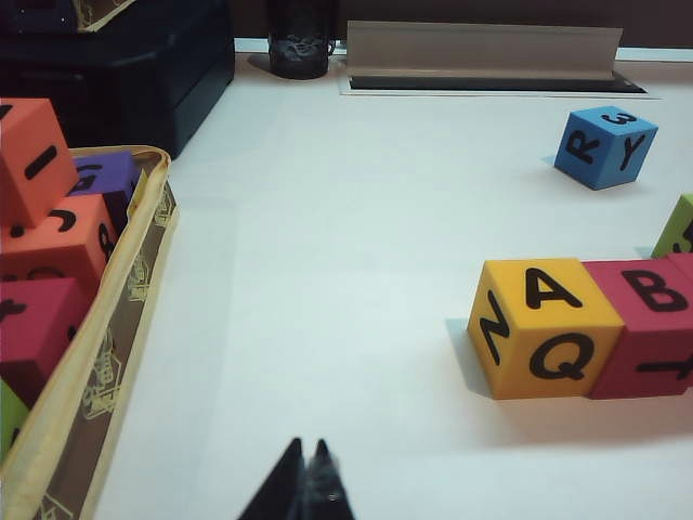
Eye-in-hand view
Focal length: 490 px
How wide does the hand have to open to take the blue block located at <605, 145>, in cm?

7.2 cm

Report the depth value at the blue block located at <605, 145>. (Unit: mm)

400 mm

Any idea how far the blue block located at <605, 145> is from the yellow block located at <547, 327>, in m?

0.248 m

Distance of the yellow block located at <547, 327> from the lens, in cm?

21.9 cm

